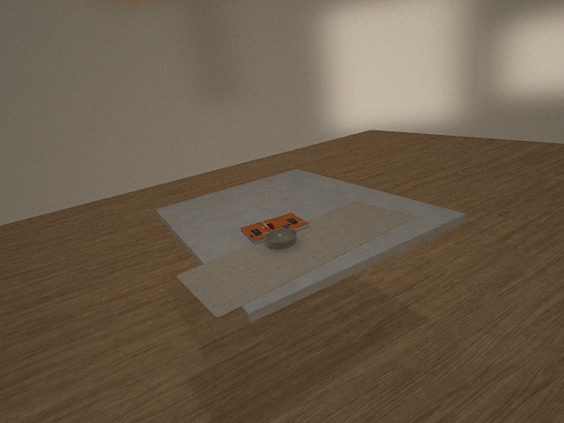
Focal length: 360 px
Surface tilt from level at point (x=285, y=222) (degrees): 0
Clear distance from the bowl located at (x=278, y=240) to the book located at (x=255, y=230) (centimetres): 1.2
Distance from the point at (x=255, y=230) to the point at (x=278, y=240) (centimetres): 10.8
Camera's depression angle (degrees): 20
